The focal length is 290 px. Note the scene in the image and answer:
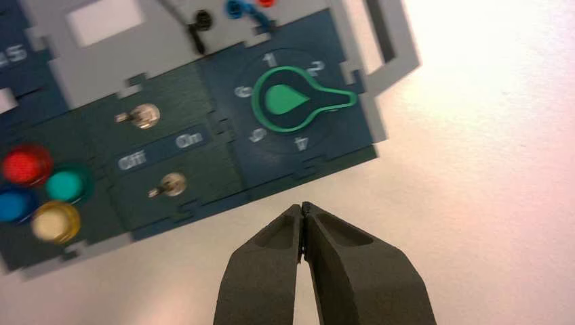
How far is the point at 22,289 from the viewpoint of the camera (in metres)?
0.253

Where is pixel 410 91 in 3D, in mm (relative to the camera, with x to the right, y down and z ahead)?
(102, -57, 237)

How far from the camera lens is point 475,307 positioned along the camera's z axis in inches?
10.57

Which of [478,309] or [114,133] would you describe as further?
[478,309]

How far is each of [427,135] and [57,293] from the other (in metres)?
0.351

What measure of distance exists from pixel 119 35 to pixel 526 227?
373 mm

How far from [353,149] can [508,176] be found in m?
0.145

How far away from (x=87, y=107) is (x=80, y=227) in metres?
0.098

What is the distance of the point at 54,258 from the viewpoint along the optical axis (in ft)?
0.798

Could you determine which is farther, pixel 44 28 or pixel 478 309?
pixel 478 309

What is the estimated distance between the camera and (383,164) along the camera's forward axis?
24.5cm

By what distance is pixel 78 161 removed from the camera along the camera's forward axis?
0.220 metres

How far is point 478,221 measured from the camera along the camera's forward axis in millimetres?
256

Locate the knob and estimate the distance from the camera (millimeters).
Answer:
[292,100], 213 millimeters

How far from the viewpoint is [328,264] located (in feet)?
0.308

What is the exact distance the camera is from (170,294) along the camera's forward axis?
25.2 cm

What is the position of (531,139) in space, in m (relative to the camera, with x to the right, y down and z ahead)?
(0.211, -0.018, 0.246)
